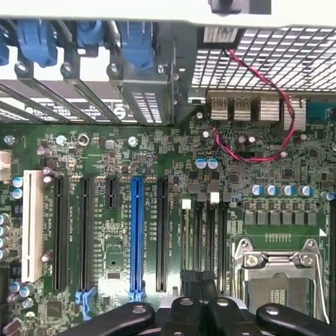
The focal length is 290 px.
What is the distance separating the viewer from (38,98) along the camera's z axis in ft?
0.551

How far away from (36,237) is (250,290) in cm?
17.7

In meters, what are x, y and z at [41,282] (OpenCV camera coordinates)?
(-0.104, 0.094, 0.236)

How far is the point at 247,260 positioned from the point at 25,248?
0.575ft

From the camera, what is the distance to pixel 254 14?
87 millimetres

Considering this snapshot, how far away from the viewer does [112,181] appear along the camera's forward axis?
9.06 inches

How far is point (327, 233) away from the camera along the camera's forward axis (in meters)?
0.232

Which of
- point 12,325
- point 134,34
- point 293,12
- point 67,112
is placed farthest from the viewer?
point 12,325

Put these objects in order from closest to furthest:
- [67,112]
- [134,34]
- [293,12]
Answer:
[293,12]
[134,34]
[67,112]

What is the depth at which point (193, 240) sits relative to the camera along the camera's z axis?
233mm

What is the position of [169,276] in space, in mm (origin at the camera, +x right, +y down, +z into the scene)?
(1, 90, 233)

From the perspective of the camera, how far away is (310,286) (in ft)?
0.749

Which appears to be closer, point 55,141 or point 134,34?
point 134,34

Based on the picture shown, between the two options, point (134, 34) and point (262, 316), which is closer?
point (262, 316)

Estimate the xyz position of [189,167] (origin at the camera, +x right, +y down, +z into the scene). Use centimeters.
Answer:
(1.8, -0.1, 23.7)

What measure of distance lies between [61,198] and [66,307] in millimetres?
91

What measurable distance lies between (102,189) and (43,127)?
71 millimetres

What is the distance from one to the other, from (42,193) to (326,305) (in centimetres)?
25.3

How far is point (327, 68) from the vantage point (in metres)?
0.157

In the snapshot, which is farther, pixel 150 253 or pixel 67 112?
pixel 150 253

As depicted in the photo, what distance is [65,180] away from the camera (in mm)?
236

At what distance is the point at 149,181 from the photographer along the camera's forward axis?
23.7cm

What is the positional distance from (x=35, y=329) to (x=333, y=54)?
0.940 ft
